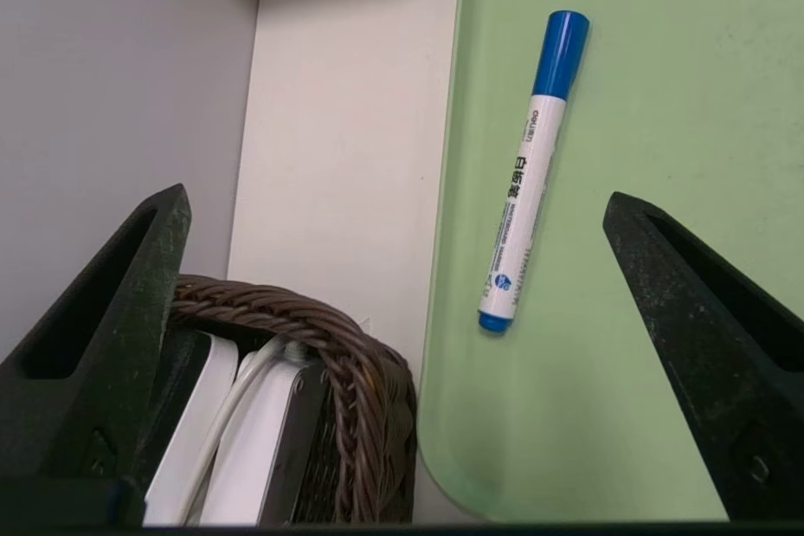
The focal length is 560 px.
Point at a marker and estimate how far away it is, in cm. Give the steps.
Position in the image: (533, 171)
Opposite edges: (494, 333), (571, 11)
Size in pixels = sqrt((571 - 494)^2 + (333 - 11)^2) = 331 px
True size: about 14.4 cm
Distance = focal length * true size / size in pixels = 560 * 14.4 / 331 = 24.4 cm
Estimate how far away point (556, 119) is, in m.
0.242
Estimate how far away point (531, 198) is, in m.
0.242
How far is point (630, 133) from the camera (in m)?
0.234
